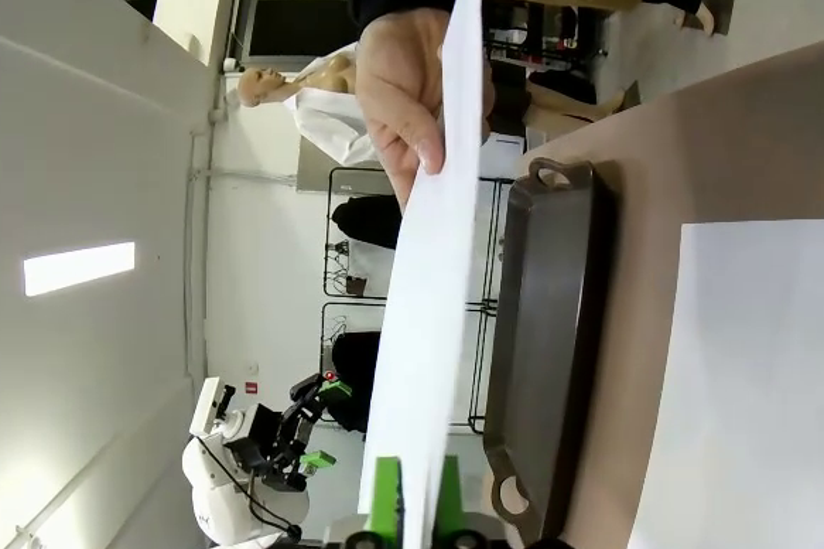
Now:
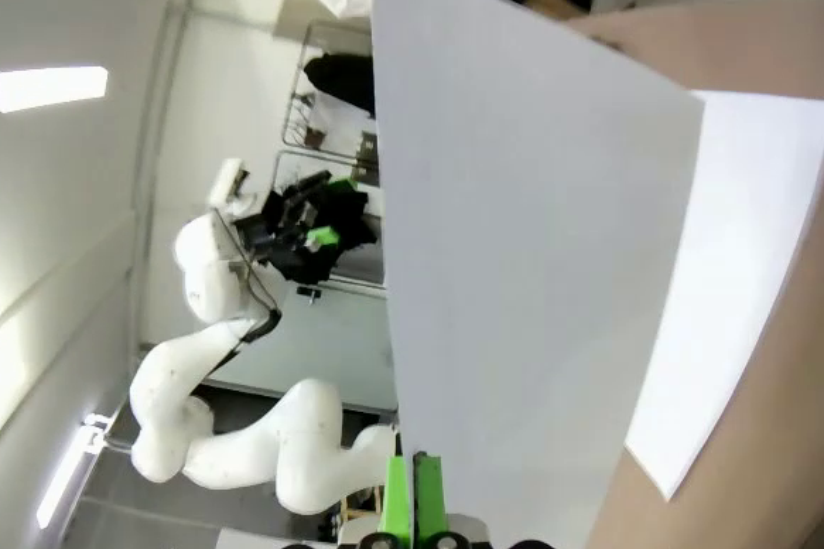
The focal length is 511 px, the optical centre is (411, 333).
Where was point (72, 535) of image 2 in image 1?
out of view
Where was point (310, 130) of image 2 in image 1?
[350, 278]
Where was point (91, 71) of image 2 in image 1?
[119, 246]
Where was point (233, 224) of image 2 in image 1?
[225, 446]
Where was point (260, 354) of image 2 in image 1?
[335, 507]
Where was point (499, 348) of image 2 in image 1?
out of view
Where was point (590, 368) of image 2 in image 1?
out of view
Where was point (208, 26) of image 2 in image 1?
[232, 185]
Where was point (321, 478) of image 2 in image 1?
out of view
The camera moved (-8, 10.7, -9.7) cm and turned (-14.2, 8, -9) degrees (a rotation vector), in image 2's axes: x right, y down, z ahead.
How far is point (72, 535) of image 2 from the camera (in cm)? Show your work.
Match in image 1: out of view, so can't triangulate
Estimated depth ≈ 289.4 cm
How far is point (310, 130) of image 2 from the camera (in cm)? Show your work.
Match in image 1: (350, 278)
Lens distortion: too large to triangulate
Estimated depth ≈ 404.3 cm
